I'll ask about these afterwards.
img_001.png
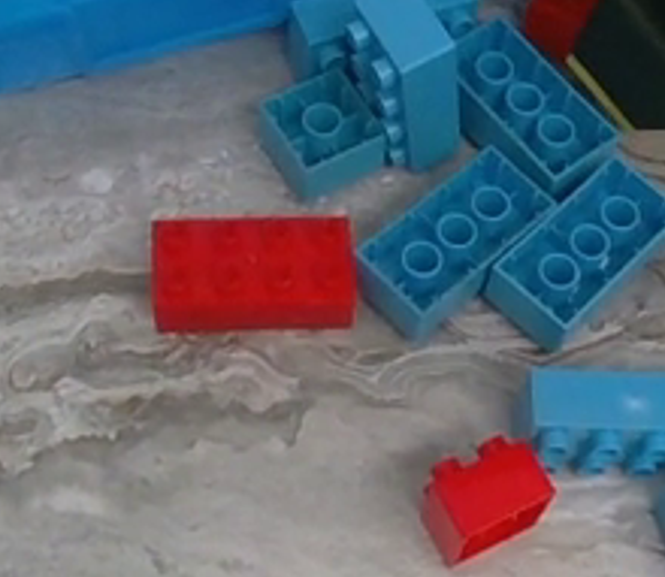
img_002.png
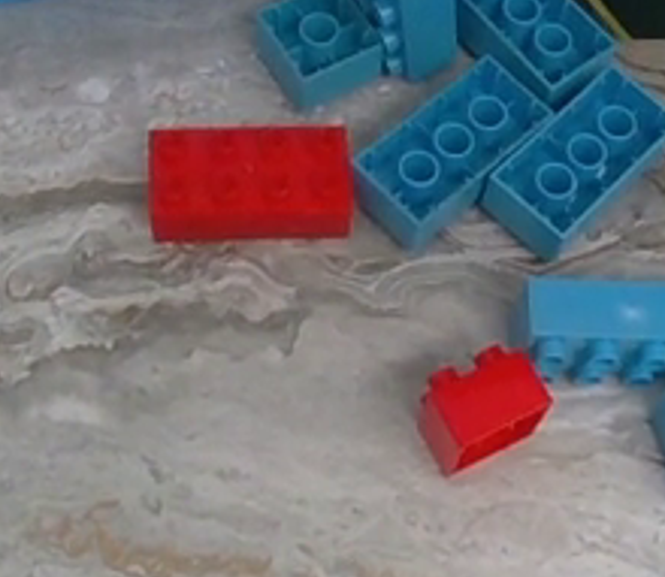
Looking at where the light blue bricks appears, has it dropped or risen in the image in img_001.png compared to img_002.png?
dropped

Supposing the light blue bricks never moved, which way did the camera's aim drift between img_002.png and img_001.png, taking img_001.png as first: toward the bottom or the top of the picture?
the bottom

